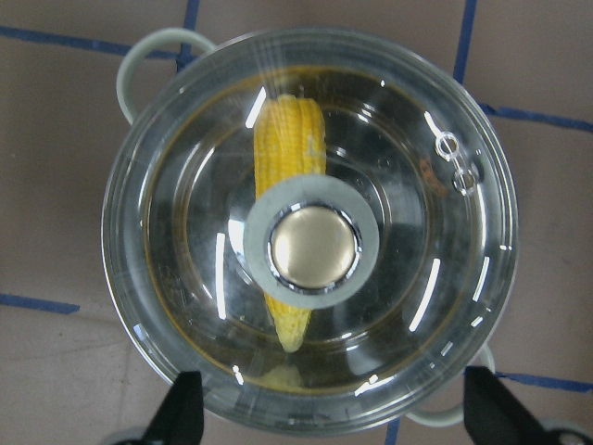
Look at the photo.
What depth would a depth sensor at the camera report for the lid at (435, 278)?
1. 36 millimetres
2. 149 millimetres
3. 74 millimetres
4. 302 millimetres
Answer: 4
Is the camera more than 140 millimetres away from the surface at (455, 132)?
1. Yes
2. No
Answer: 1
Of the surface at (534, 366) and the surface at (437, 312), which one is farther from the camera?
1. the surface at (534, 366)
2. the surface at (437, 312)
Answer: 1
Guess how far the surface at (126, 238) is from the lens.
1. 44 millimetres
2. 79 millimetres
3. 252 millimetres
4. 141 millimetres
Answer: 3
